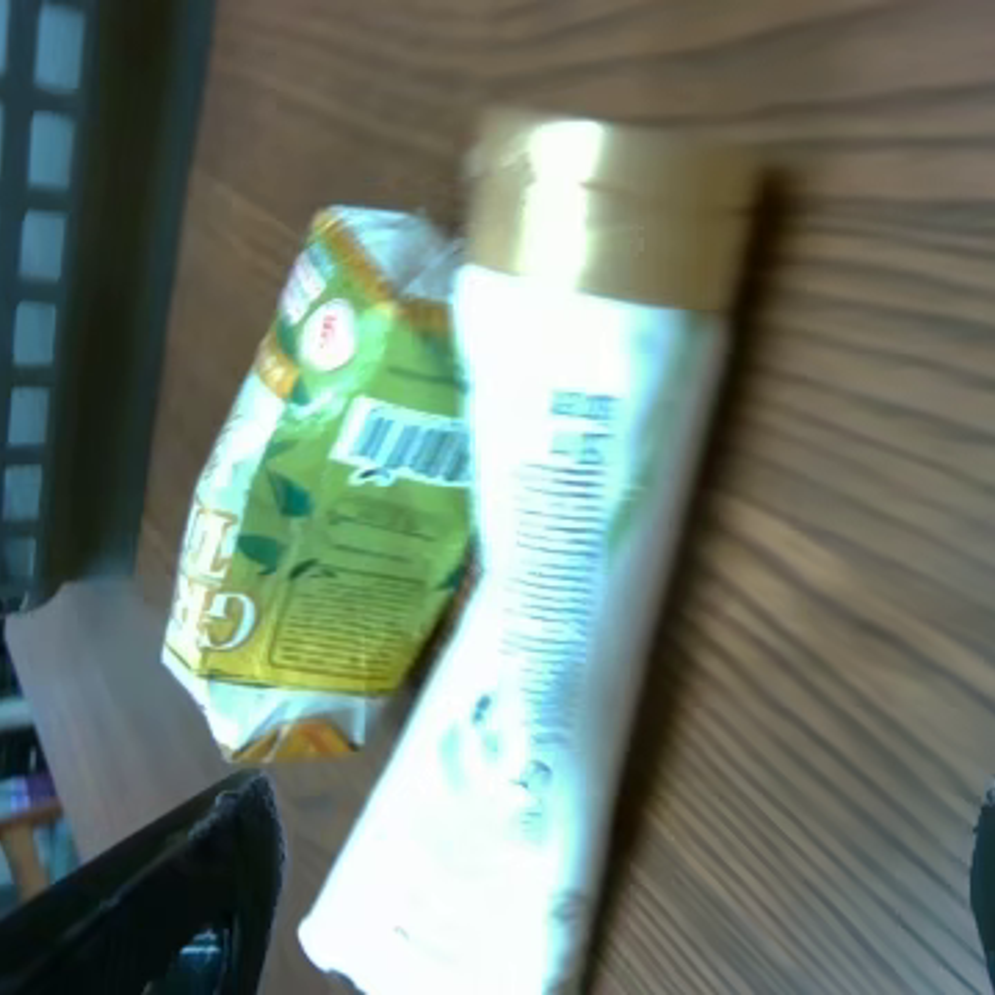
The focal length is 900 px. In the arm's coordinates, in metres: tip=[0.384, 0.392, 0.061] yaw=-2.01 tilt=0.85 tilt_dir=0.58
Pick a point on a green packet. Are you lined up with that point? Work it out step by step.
Green packet: at (327, 540)
Where the gripper would land if it went straight down: (916, 707)
Gap right in the image ≈ -0.131 m
Gap up in the image ≈ 0.020 m
Image right, in the arm's axes = (cos(yaw), sin(yaw)) = (cos(-2.01), sin(-2.01)) = (-0.425, -0.905)
Image up, in the arm's axes = (-sin(yaw), cos(yaw)) = (0.905, -0.425)
Move = gap right · image right + gap up · image up = -0.131 · (-0.425, -0.905) + 0.020 · (0.905, -0.425) = (0.074, 0.110) m
Goal = tip + move = (0.384, 0.392) + (0.074, 0.110) = (0.458, 0.502) m
Length of the move = √(0.074² + 0.110²) = 0.133 m
Lined up (within 0.02 m)? 0.133 ≥ 0.02, so no
